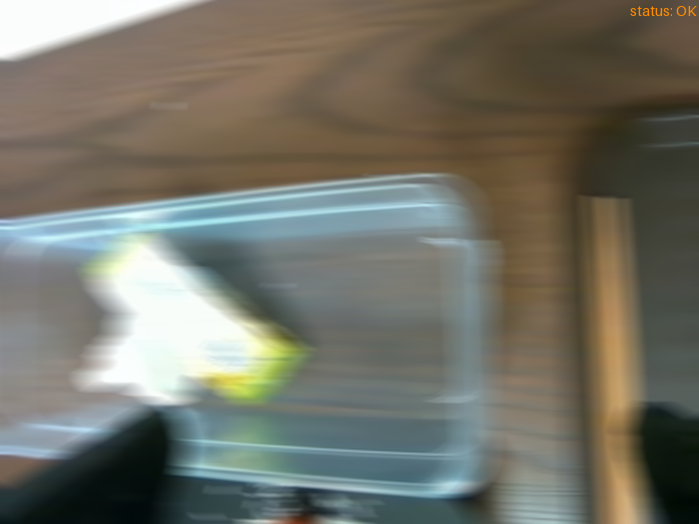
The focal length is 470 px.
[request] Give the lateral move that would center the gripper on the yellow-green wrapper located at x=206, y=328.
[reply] 0.124 m left.
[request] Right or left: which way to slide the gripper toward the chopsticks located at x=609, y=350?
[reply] Right.
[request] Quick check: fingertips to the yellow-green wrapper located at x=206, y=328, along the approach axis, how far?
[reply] Approximately 0.175 m.
